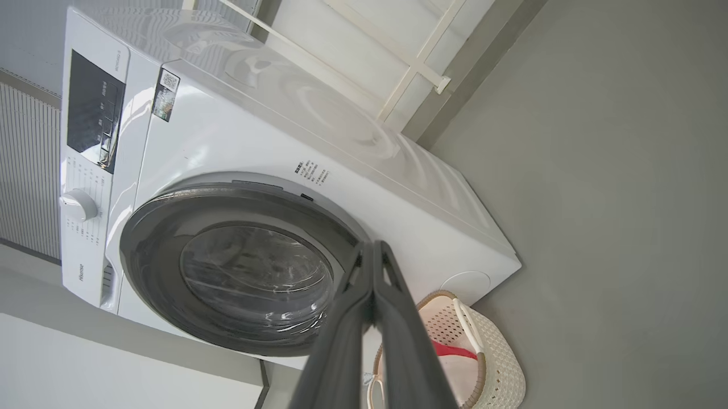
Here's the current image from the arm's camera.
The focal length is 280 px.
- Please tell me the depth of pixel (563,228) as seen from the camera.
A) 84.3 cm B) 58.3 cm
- B) 58.3 cm
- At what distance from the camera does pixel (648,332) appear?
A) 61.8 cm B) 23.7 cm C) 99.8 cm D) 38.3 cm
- D) 38.3 cm
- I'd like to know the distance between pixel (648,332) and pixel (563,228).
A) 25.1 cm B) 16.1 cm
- A) 25.1 cm
